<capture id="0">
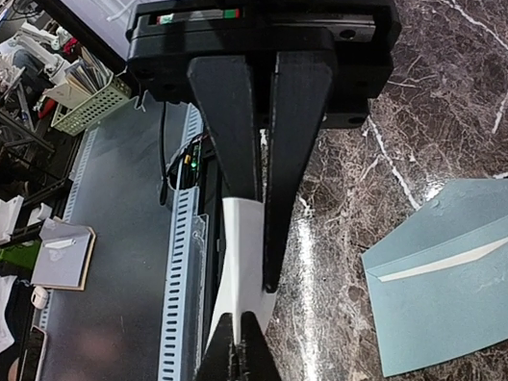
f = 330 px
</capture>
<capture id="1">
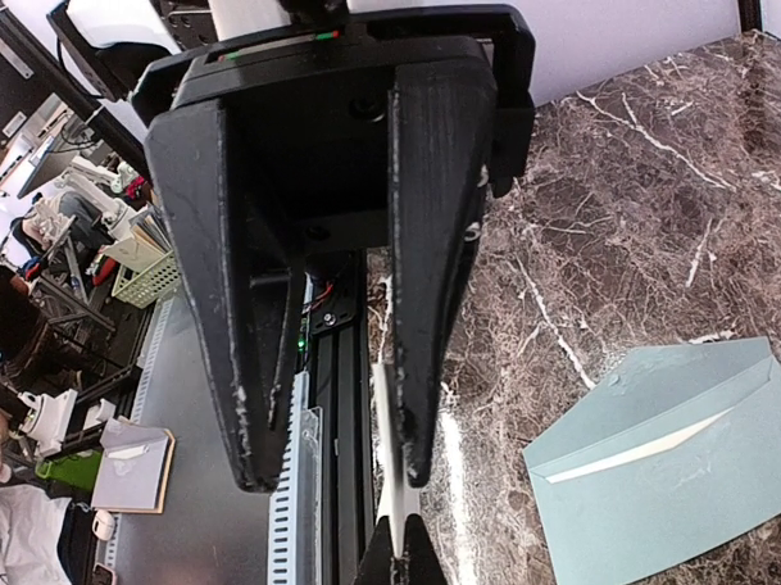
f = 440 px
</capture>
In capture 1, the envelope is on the right.
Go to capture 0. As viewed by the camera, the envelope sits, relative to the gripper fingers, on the right.
